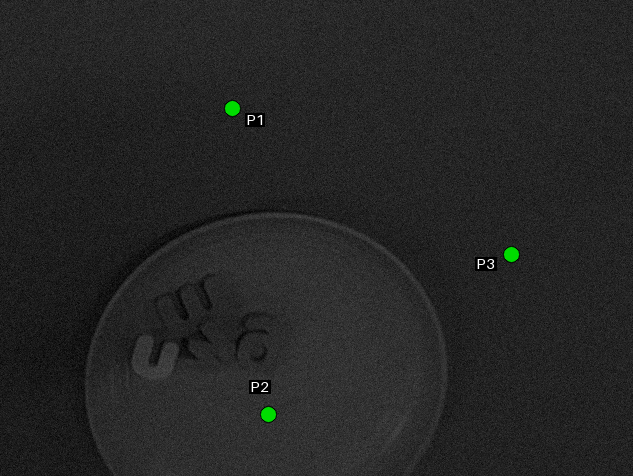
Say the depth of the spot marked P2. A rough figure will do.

17 inches or so.

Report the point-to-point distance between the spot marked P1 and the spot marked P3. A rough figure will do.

~7 inches

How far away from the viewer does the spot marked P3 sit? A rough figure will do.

Its depth is about 17 inches.

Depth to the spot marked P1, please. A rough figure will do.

It's 15 inches away.

